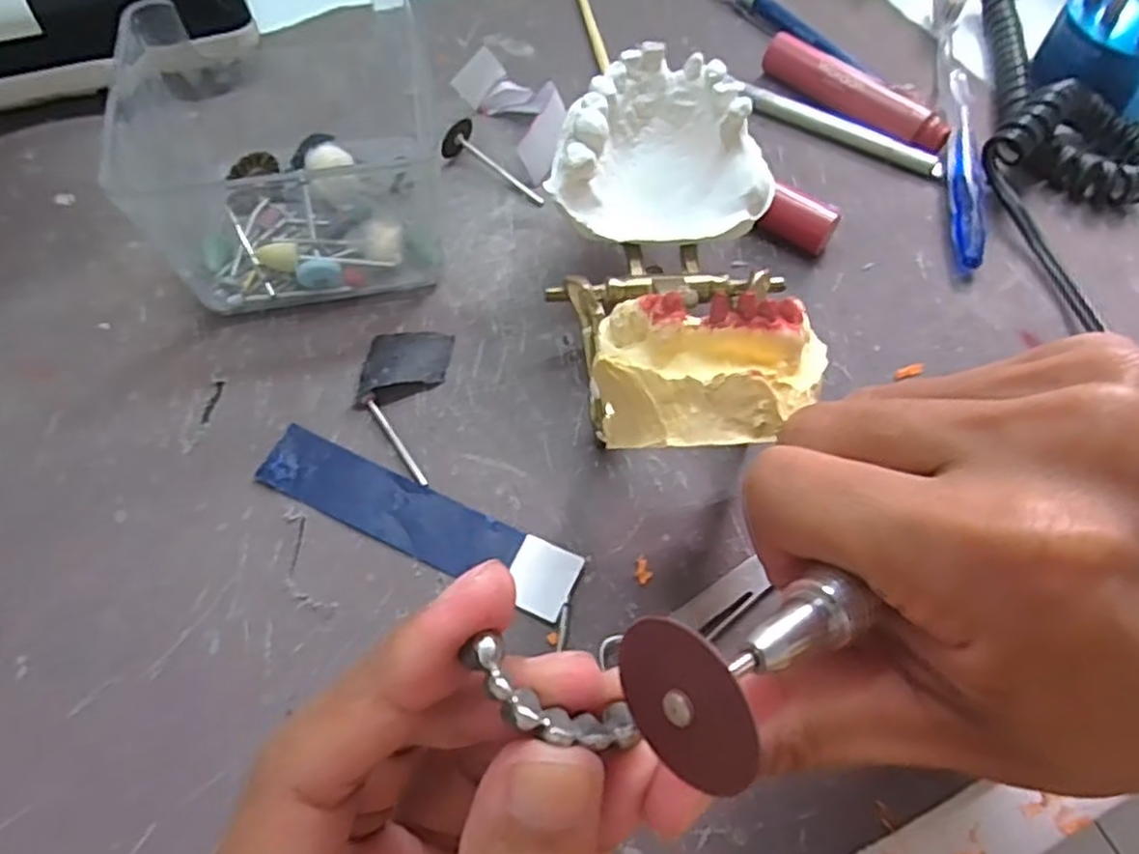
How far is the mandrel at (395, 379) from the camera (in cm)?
23.8
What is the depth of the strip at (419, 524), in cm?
21.9
